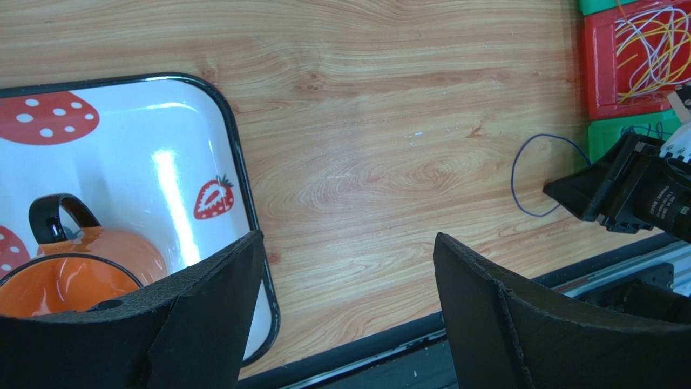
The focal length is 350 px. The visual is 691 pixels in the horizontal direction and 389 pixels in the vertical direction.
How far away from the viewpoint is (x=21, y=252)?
26.9cm

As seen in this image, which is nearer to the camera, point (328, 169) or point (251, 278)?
point (251, 278)

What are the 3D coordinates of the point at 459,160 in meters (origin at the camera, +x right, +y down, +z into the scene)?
(0.125, -0.043, 0.400)

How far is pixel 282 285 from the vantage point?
1.143ft

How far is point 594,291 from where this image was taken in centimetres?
50.7

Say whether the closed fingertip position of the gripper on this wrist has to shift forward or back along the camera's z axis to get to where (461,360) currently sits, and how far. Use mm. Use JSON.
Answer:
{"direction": "back", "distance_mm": 37}

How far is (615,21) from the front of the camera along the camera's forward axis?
0.39 m

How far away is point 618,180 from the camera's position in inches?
14.05

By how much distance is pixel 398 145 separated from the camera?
370 mm

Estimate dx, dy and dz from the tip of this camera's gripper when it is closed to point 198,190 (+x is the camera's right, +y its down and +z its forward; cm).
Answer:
(-13.2, -2.5, 15.6)

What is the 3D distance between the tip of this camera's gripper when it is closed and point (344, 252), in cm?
22.1

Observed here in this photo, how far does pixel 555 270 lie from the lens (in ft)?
1.58

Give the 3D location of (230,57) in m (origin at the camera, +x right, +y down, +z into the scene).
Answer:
(-0.104, -0.122, 0.303)

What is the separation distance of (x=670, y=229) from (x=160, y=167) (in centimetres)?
46.1

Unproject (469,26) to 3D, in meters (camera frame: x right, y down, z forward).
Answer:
(0.131, -0.187, 0.380)

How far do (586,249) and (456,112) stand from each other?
295 millimetres

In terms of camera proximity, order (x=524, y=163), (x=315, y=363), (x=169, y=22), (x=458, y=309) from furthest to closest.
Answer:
(x=524, y=163) → (x=315, y=363) → (x=169, y=22) → (x=458, y=309)

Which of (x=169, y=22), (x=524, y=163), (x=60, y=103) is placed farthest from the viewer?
(x=524, y=163)

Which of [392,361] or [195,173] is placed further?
[392,361]

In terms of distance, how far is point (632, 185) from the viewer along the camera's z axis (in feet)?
1.12

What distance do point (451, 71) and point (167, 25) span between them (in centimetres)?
27.7

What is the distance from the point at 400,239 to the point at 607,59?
0.32m

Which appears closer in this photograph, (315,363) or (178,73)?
(178,73)

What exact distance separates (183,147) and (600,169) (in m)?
0.42

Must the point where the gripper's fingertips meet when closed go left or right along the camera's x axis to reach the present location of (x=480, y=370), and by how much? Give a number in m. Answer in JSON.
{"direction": "right", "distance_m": 0.037}

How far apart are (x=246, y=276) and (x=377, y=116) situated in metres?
0.27

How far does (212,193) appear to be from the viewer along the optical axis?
1.016 ft
